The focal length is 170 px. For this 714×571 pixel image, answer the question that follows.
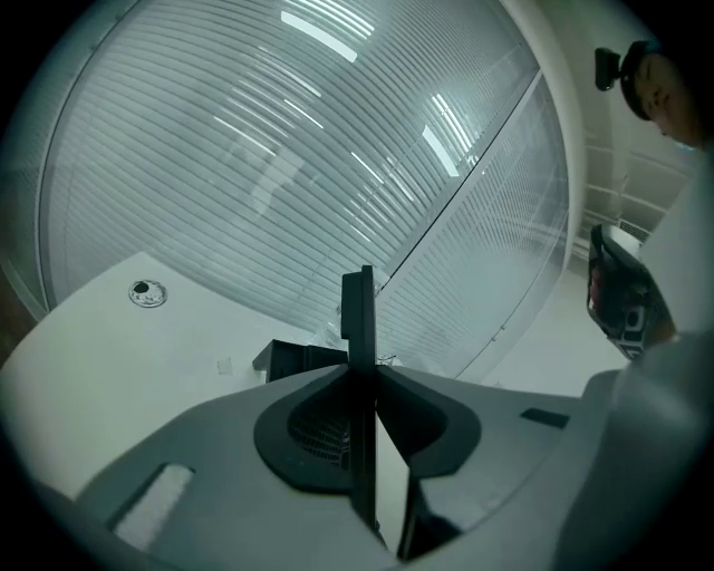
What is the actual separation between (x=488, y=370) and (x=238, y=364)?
5.795 ft

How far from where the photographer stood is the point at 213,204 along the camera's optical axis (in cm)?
25.6

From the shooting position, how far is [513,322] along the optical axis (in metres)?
1.042

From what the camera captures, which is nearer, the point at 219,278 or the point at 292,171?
the point at 292,171

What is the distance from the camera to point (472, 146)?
349mm

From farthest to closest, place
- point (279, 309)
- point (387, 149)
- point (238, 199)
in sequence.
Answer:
1. point (279, 309)
2. point (387, 149)
3. point (238, 199)

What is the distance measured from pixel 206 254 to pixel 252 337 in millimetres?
208

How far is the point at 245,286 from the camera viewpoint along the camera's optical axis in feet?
1.163

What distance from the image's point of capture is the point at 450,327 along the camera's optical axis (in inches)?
27.09

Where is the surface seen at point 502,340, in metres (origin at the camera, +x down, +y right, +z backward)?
(0.460, 1.170, -1.078)

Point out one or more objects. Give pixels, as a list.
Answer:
- telephone handset (357,315)

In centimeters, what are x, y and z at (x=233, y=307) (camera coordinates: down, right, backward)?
(5.1, -27.1, -31.7)

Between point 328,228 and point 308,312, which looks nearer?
point 328,228

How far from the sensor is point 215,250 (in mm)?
297

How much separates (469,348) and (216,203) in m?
1.248

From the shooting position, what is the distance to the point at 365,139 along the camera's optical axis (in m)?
0.287

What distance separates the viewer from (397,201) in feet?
1.236

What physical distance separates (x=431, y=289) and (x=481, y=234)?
272 millimetres
